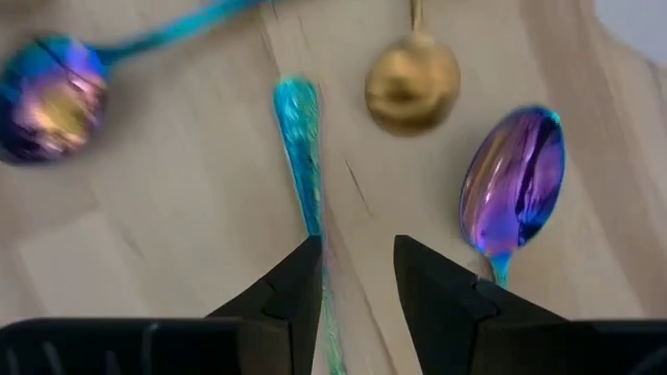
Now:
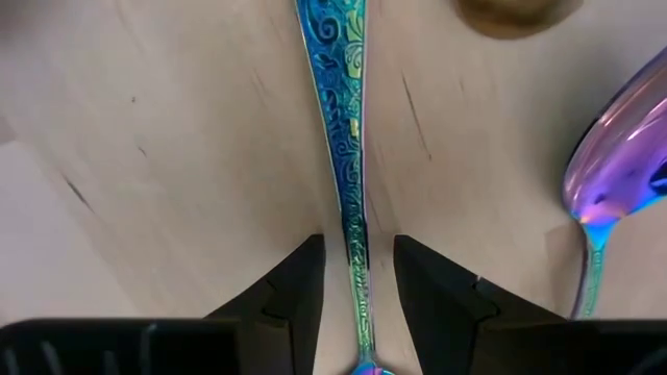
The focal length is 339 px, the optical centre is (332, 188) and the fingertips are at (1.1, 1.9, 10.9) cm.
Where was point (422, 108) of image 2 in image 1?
[363, 183]
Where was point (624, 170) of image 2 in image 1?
[495, 213]
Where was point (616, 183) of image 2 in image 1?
[492, 221]
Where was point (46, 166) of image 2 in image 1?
[114, 228]
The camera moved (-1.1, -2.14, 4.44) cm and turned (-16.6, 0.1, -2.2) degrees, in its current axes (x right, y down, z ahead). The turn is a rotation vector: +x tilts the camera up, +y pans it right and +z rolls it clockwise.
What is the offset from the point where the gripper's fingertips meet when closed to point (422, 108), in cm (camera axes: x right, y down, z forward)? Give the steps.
Same point in image 1: (363, 183)
Lens distortion: small
Corrected for the turn = (363, 183) rotated by (16.6, -0.1, 2.2) degrees = (366, 83)
Shift in x = 366 - 422 = -56 px
Pixels from centre = 366 - 332 = 34 px
Depth = (focal length × move right - pixels from centre × move ahead) / shift = (339 × (-1.1) - 34 × 4.44) / (-56) = (-372.9 - 150.96) / (-56) = -523.86 / (-56) = 9.4 cm
Right of the camera = (x - centre x) × depth / focal length = (422 - 332) × 9.4 / 339 = 2.5 cm
Down from the camera = (y - centre y) × depth / focal length = (108 - 188) × 9.4 / 339 = -2.2 cm
Offset = (right, down, depth) - fingertips = (2.5, -2.2, 9.4) - (1.1, 1.9, 10.9) = (1.4, -4.1, -1.5) cm
Between the fingers? no
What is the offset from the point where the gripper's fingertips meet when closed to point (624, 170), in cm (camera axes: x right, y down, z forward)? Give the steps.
Same point in image 1: (495, 213)
Lens distortion: small
Corrected for the turn = (495, 213) rotated by (16.6, -0.1, 2.2) degrees = (498, 120)
Shift in x = 498 - 624 = -126 px
Pixels from centre = 498 - 332 = 166 px
Depth = (focal length × move right - pixels from centre × move ahead) / shift = (339 × (-1.1) - 166 × 4.44) / (-126) = (-372.9 - 737.04) / (-126) = -1109.94 / (-126) = 8.8 cm
Right of the camera = (x - centre x) × depth / focal length = (624 - 332) × 8.8 / 339 = 7.6 cm
Down from the camera = (y - centre y) × depth / focal length = (170 - 188) × 8.8 / 339 = -0.5 cm
Offset = (right, down, depth) - fingertips = (7.6, -0.5, 8.8) - (1.1, 1.9, 10.9) = (6.5, -2.4, -2.1) cm
Between the fingers? no
